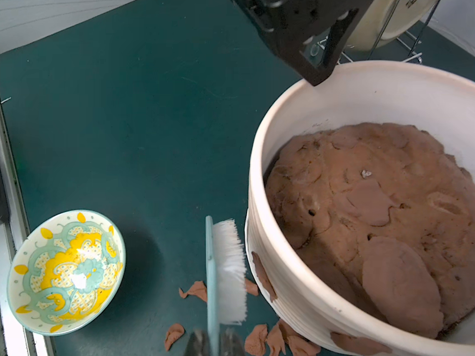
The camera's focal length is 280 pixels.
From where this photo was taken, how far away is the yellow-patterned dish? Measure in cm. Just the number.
33.4

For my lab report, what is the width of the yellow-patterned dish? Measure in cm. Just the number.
11.2

